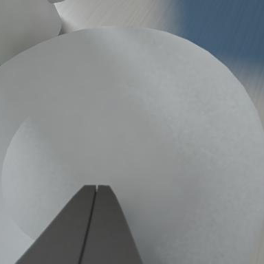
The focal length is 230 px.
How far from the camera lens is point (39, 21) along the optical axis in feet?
0.589

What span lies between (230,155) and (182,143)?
1.01 inches

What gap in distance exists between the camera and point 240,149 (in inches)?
4.26

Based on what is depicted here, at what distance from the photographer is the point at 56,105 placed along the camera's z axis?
0.156 m

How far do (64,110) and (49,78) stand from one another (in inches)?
1.14

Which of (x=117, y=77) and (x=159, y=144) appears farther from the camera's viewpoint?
(x=117, y=77)

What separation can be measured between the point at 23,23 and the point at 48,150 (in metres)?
0.102

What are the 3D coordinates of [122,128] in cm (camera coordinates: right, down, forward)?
(-0.6, -0.2, 13.9)

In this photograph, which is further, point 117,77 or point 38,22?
point 38,22

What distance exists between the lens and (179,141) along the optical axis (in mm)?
127

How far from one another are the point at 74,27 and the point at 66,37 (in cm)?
4.3

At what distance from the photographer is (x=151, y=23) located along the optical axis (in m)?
0.188

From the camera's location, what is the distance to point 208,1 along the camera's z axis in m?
0.190

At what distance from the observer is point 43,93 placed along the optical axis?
16.1cm

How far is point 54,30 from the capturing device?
0.642 feet

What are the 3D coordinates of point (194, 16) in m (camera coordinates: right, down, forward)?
(0.049, -0.091, 0.184)

